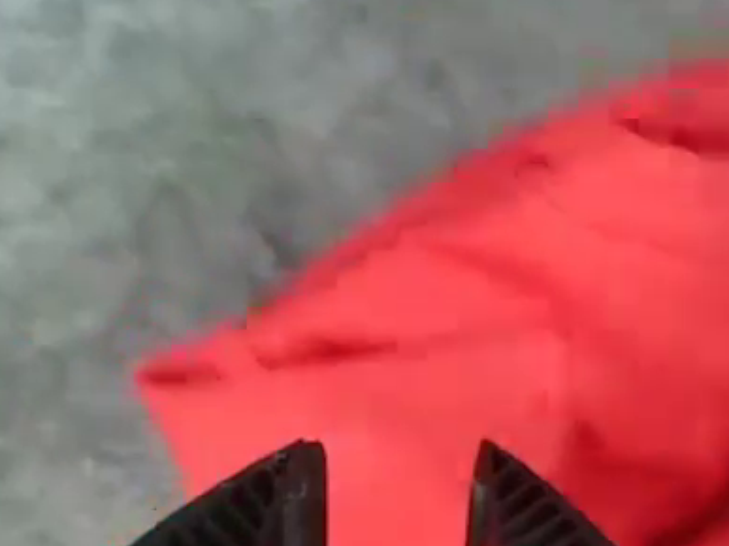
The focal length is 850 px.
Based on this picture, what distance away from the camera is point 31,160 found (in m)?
0.166

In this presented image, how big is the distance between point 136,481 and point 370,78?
9.8 cm

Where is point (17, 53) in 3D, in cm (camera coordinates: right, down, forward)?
(-6.4, -4.0, 16.2)

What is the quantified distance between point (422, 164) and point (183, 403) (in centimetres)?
6.6

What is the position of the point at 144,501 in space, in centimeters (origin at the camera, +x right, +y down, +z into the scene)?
(-4.8, 5.0, 18.4)

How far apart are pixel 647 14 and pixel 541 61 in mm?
22

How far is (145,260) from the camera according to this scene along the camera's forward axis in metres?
0.172

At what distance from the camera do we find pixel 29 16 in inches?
6.32

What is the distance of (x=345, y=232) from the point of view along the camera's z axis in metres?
0.172

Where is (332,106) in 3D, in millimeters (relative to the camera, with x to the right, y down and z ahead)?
(-6, -32, 166)

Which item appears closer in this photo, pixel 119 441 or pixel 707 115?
pixel 707 115

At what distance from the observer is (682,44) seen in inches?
6.57

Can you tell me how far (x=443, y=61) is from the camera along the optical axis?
0.543ft

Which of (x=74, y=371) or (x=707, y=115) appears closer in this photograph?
(x=707, y=115)

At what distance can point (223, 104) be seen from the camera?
0.543ft

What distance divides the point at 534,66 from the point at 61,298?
10.4 cm

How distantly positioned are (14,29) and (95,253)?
0.141 ft

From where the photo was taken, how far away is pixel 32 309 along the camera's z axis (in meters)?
0.173

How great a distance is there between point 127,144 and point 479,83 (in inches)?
2.70

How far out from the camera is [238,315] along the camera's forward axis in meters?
0.175
